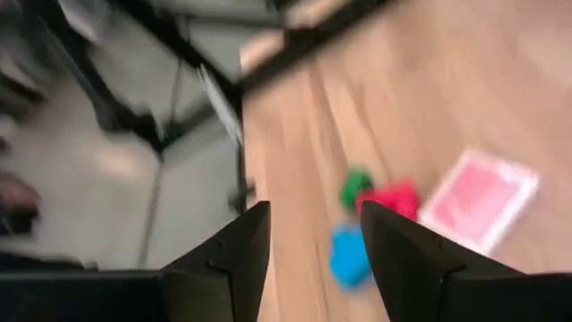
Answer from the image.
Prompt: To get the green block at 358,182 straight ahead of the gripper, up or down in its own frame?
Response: down

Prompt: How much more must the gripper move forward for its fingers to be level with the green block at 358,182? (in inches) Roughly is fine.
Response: about 8 in

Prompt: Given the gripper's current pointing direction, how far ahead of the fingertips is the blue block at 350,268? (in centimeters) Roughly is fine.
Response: about 14 cm

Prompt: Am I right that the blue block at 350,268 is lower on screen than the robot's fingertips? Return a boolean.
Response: true

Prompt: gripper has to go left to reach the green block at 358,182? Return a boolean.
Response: false

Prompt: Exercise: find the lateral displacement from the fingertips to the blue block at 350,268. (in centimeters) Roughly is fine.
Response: 5 cm right

